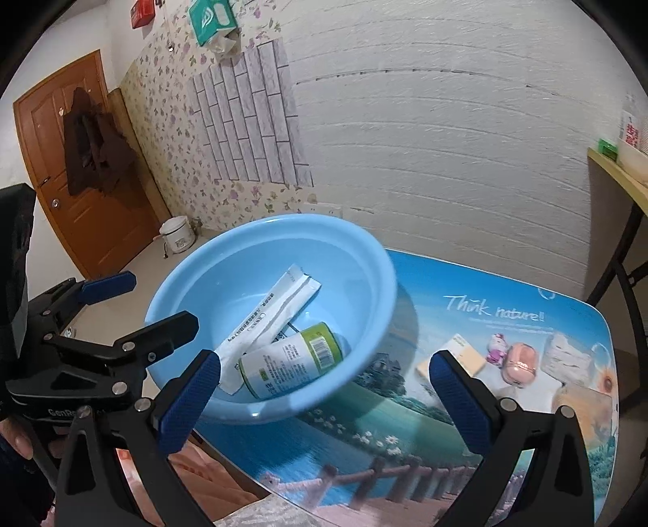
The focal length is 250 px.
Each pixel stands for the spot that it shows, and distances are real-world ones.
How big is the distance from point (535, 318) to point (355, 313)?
249 mm

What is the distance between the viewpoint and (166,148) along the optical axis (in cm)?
123.7

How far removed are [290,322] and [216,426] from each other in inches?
6.06

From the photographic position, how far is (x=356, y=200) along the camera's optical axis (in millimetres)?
842

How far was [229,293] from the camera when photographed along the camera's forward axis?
0.320 m

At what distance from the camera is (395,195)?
2.429 ft

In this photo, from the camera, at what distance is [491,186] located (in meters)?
0.540

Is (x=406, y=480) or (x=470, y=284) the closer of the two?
(x=406, y=480)

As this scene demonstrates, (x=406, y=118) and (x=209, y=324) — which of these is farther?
(x=406, y=118)

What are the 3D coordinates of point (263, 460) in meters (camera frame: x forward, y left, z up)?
(0.181, 0.057, -0.170)

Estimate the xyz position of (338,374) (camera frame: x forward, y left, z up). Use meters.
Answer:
(0.145, -0.009, -0.059)

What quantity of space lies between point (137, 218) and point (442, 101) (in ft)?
7.566

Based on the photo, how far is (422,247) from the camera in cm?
81.7

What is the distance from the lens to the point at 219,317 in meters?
0.304

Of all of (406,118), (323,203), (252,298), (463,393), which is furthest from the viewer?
(323,203)

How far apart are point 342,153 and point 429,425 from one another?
77.7 cm

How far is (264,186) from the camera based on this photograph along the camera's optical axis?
1.037 m

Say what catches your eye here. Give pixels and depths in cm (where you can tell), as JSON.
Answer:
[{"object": "pink case", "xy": [520, 365], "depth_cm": 17.9}, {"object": "brown door", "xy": [88, 219]}, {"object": "tabletop", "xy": [420, 432], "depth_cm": 18.2}, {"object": "green tissue box", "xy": [211, 18]}, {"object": "pale packet", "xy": [567, 357]}, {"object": "white pot", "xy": [175, 235], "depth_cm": 151.4}]
